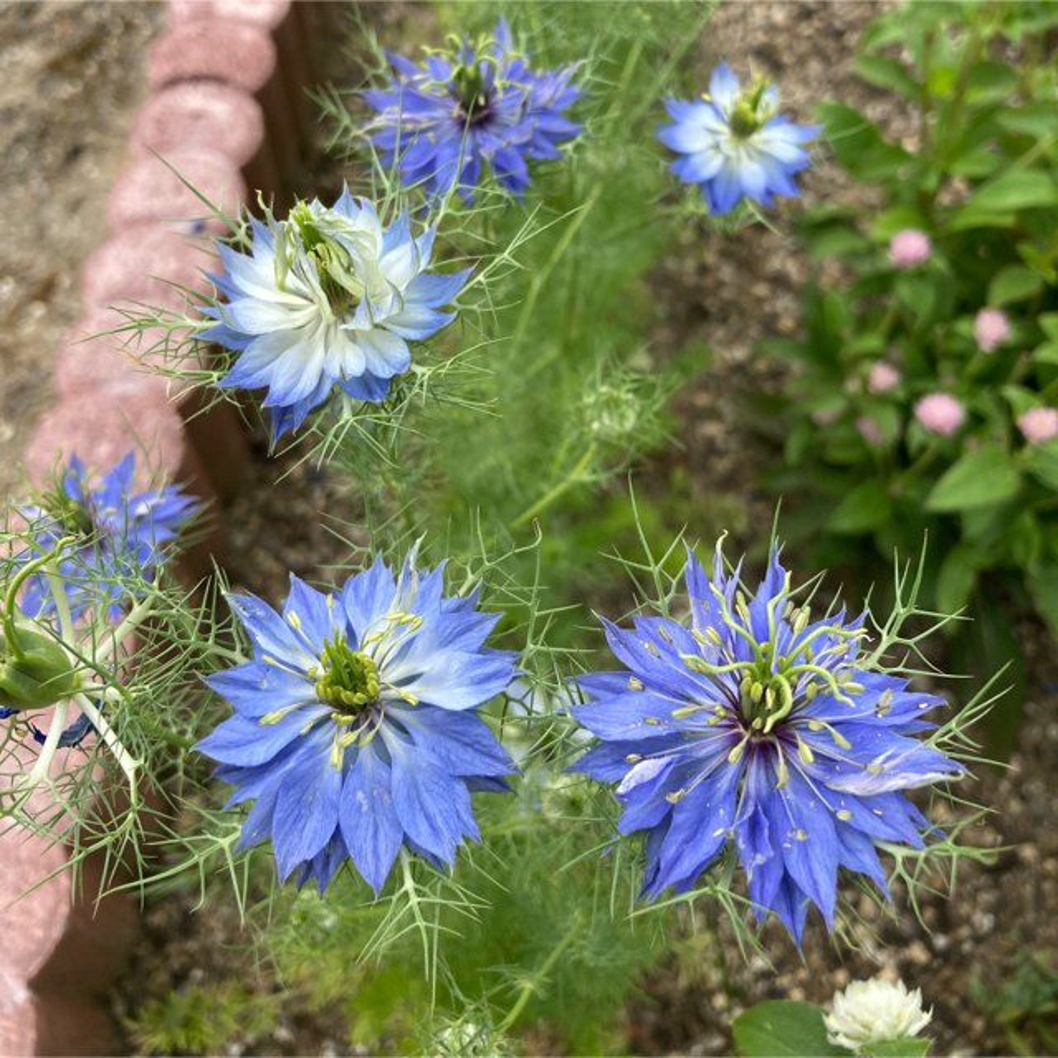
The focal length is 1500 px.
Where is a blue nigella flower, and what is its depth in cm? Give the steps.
Pixel: (757, 744)
Endpoints: (605, 622), (923, 847)
Size in the image = √((923 - 605)² + (847 - 622)²) = 390 px
Physical size ≈ 5.1 cm
Depth = focal length × physical size / size in the image = 1500 × 5.1 / 390 = 19.6 cm
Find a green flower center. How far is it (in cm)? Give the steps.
Pixel: (328, 262)
Endpoints: (298, 204), (352, 308)
Size in the image = √((352 - 298)² + (308 - 204)²) = 117 px
Physical size ≈ 1.7 cm
Depth = focal length × physical size / size in the image = 1500 × 1.7 / 117 = 21.8 cm
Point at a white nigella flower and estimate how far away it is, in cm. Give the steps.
Pixel: (328, 306)
Endpoints: (222, 382), (430, 250)
Size in the image = √((430 - 222)² + (382 - 250)²) = 246 px
Physical size ≈ 3.6 cm
Depth = focal length × physical size / size in the image = 1500 × 3.6 / 246 = 22.0 cm
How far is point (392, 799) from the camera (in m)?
0.20
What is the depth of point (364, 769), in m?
0.20
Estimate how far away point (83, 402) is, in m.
0.29
